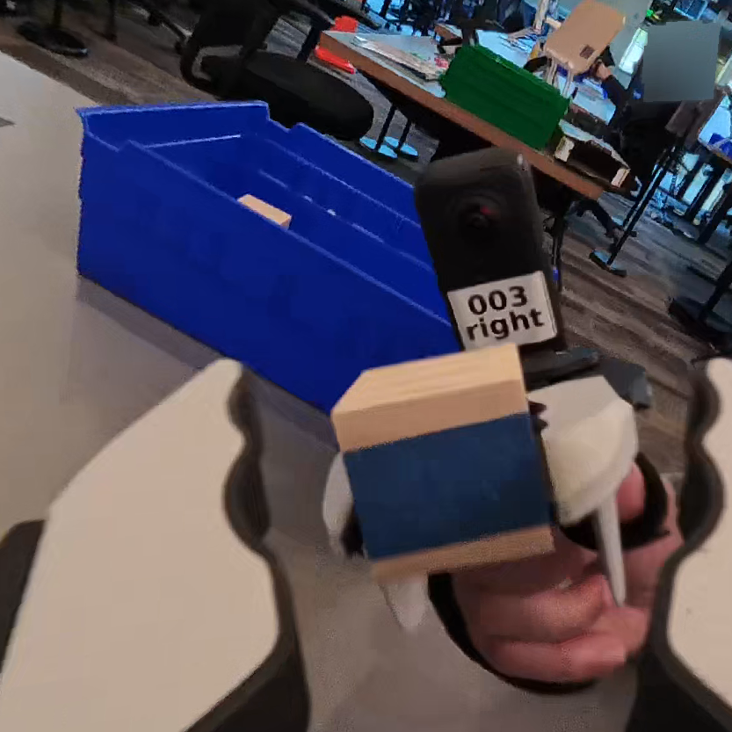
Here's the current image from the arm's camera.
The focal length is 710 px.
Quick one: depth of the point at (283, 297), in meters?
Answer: 0.431
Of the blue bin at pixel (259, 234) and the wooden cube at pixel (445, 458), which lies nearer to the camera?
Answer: wooden cube
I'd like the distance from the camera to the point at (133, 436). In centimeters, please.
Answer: 10.9
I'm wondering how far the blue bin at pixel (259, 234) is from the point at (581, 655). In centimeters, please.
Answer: 28.5
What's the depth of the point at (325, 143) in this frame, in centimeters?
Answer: 60.2
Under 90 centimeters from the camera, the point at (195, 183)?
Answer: Yes.
